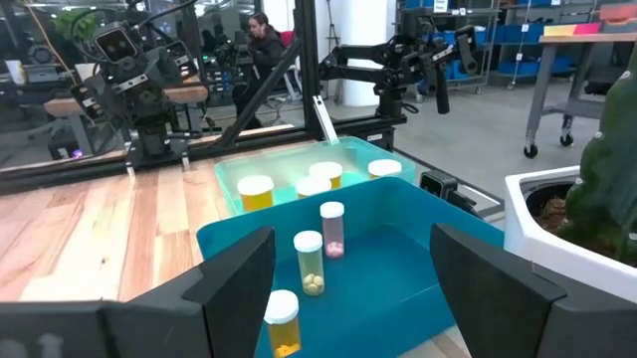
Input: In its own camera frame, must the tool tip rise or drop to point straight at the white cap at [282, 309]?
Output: Down
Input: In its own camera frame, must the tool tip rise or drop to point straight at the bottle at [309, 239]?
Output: Down
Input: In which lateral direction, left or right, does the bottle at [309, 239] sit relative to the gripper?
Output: Left
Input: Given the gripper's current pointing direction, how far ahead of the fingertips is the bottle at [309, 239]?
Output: 6.7 in
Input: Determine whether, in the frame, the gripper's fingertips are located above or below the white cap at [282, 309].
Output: Above
